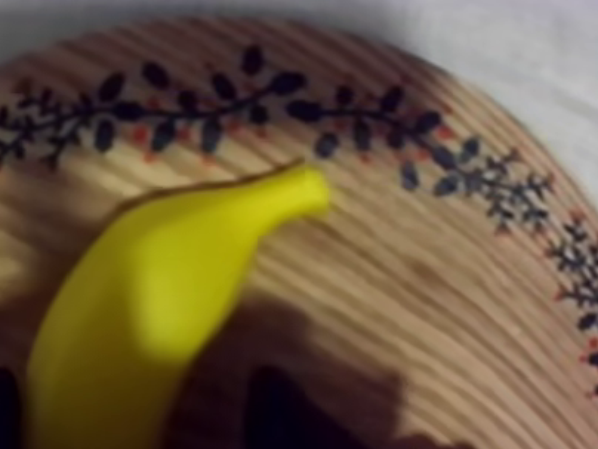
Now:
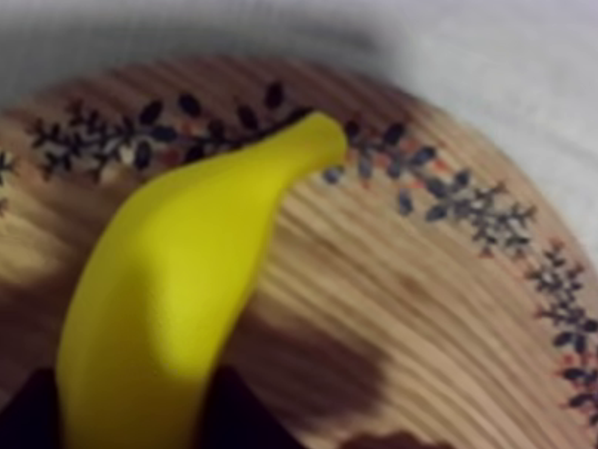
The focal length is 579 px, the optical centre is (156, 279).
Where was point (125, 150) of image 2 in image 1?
[84, 131]
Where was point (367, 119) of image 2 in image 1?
[361, 82]
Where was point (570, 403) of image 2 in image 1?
[597, 391]
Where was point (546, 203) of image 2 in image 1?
[563, 171]
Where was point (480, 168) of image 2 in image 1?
[490, 134]
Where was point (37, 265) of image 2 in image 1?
out of view
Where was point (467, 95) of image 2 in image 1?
[468, 54]
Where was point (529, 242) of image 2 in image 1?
[547, 215]
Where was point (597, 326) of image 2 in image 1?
out of view
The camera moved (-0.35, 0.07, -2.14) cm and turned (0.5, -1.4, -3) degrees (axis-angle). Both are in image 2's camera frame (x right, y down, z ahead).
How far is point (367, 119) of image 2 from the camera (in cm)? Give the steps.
Same point in image 1: (361, 82)
Lens distortion: too large to triangulate
Depth: about 14.6 cm
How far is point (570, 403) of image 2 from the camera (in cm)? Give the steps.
Same point in image 1: (597, 391)
Lens distortion: too large to triangulate
Depth: about 15.3 cm
